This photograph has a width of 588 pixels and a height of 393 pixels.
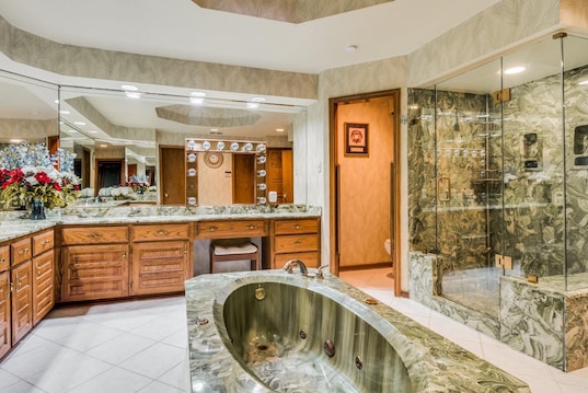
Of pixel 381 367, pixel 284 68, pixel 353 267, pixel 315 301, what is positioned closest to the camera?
pixel 381 367

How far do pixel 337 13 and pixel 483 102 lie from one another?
5.96 ft

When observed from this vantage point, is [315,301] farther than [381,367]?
Yes

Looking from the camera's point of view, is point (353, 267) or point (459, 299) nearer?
point (459, 299)

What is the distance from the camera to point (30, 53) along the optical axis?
8.43 ft

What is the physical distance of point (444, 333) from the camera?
2.51 meters

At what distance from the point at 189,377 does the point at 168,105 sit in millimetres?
3139

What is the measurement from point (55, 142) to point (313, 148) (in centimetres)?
273

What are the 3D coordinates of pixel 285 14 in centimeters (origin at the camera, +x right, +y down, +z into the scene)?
(-7, -143, 246)

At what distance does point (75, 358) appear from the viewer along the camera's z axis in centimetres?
205

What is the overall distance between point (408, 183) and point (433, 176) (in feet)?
1.07

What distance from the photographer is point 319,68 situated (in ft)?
11.5

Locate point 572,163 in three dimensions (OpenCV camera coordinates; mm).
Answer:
(2257, -270, 2657)

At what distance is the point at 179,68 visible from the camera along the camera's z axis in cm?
317

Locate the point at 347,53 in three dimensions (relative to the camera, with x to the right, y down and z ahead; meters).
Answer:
(0.52, -1.40, 3.09)

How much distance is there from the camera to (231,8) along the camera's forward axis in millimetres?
2299

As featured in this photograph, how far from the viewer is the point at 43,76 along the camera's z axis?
2832 millimetres

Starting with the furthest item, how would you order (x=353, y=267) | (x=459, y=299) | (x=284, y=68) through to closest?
(x=353, y=267) > (x=284, y=68) > (x=459, y=299)

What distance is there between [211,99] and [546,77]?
3.11 m

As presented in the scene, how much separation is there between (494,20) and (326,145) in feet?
5.90

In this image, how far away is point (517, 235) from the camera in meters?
3.15

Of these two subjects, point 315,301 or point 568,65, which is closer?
point 315,301

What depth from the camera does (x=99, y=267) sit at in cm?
291
